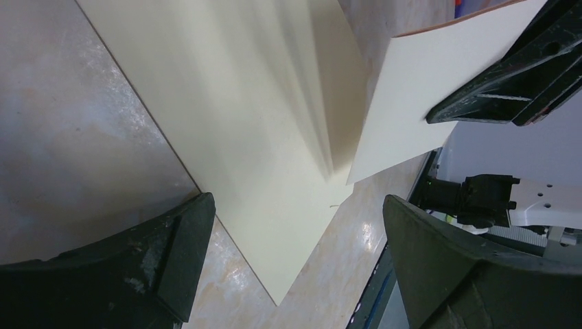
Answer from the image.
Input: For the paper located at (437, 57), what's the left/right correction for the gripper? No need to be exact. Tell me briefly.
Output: 8 centimetres to the right.
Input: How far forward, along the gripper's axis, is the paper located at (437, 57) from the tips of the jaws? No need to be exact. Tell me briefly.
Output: 7 centimetres along the approach axis.
